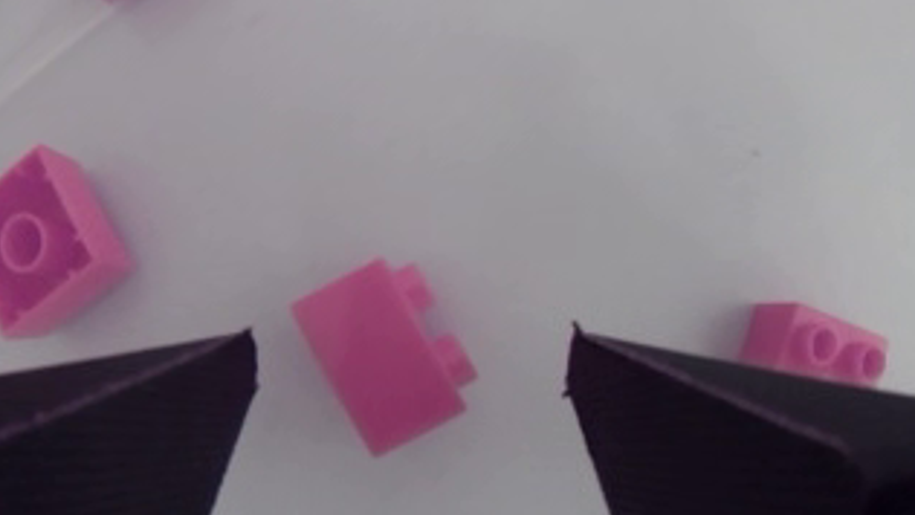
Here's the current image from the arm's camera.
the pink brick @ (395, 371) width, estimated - 1.9 centimetres
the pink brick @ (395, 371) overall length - 3.1 centimetres
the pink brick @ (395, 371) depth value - 11.1 centimetres
